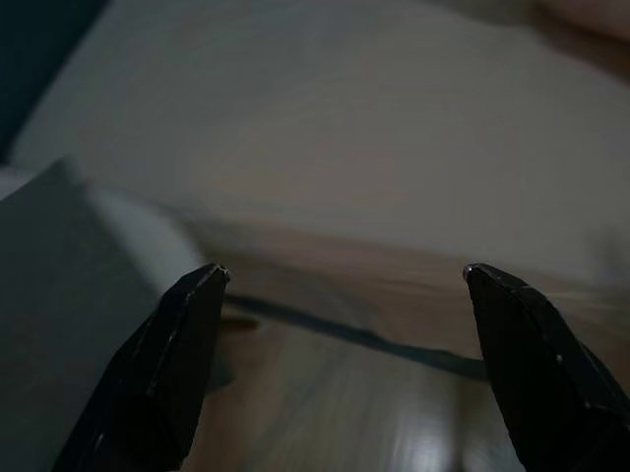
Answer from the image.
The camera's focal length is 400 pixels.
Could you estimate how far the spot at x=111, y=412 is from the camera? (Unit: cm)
6.3 cm.
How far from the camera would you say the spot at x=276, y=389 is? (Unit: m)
0.790 m.
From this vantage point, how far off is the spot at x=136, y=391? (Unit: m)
0.066 m.
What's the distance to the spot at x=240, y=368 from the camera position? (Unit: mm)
814 mm.
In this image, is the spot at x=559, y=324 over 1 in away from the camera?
Yep.
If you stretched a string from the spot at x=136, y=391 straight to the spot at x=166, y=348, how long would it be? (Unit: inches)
0.4 in.
